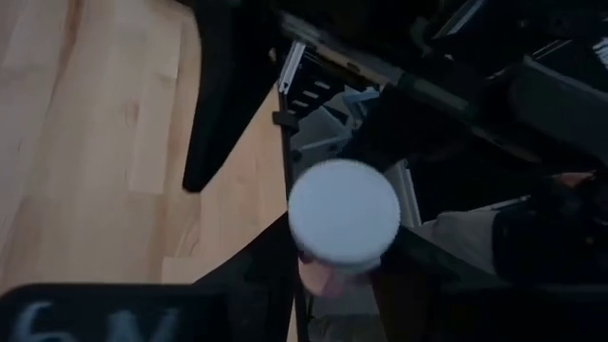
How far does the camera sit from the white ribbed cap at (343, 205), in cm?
7.5

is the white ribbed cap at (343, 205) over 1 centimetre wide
Yes.

